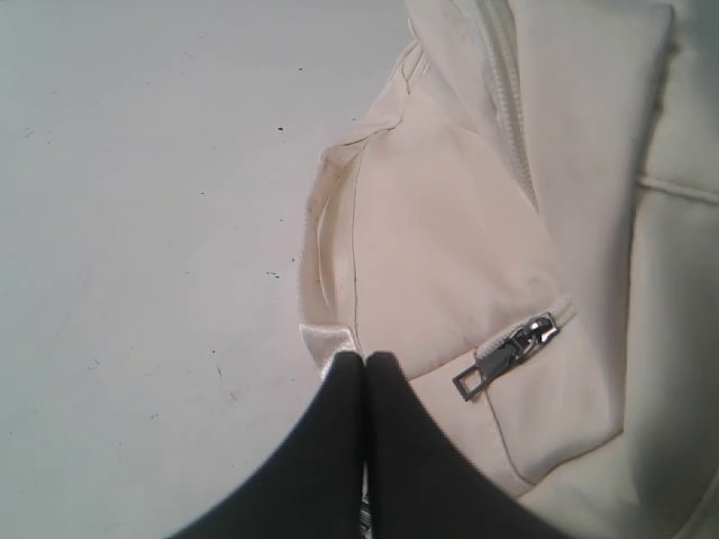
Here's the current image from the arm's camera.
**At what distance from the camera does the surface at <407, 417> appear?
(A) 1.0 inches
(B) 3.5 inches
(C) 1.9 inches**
(B)

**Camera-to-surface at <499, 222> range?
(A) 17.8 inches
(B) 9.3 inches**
(B)

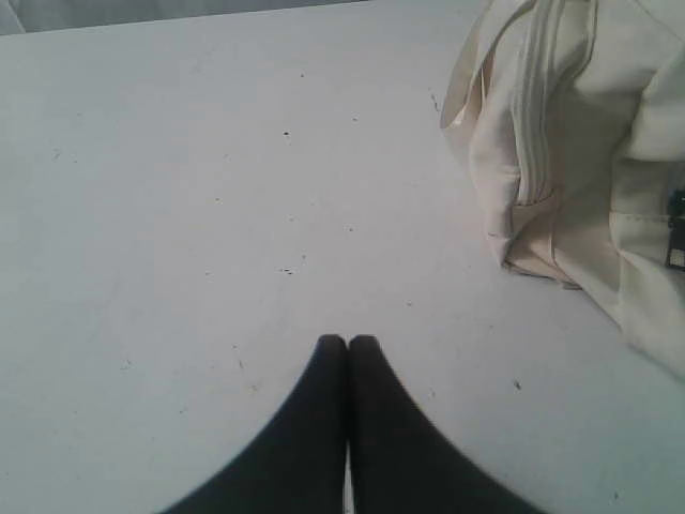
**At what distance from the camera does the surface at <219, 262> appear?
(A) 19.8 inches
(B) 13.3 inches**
(B)

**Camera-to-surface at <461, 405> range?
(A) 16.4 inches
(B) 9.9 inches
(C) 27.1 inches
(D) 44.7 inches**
(B)

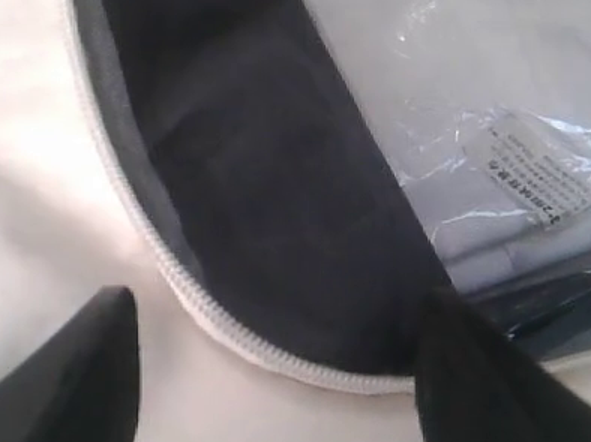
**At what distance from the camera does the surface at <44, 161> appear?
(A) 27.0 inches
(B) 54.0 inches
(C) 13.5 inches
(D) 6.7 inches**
(D)

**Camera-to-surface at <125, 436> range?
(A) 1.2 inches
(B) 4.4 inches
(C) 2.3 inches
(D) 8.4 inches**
(B)

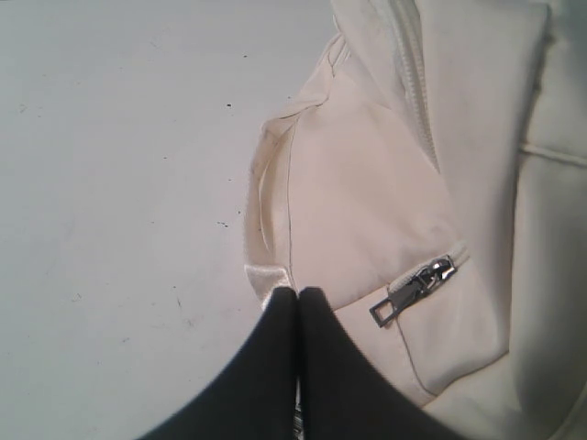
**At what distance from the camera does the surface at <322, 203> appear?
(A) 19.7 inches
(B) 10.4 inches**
(B)

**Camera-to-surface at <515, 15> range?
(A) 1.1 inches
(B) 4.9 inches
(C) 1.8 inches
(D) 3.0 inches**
(B)

